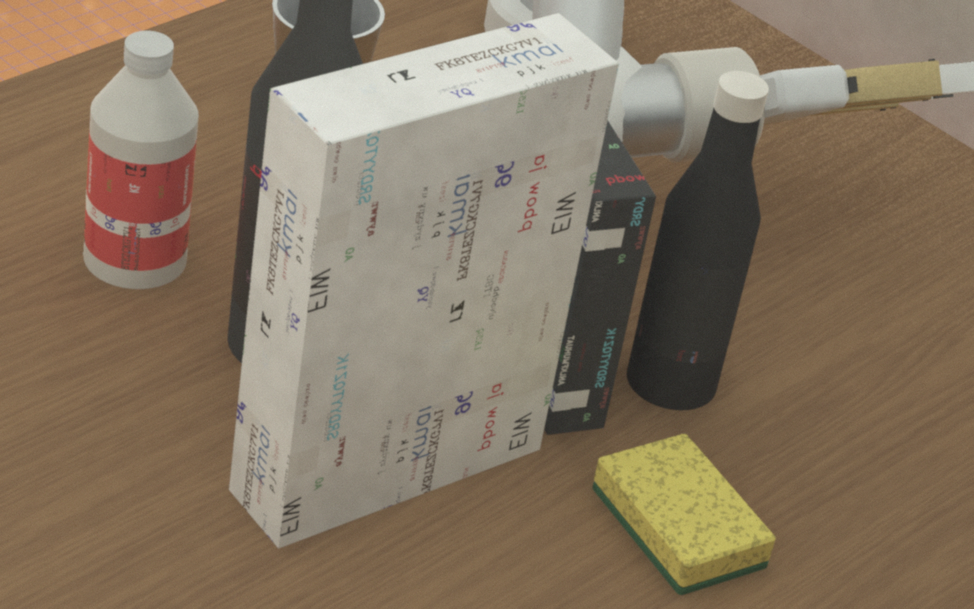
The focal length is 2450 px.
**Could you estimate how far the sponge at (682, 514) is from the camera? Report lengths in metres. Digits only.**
1.46

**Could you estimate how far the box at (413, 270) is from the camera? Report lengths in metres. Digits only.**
1.35

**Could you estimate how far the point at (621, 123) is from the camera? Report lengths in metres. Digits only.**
1.62

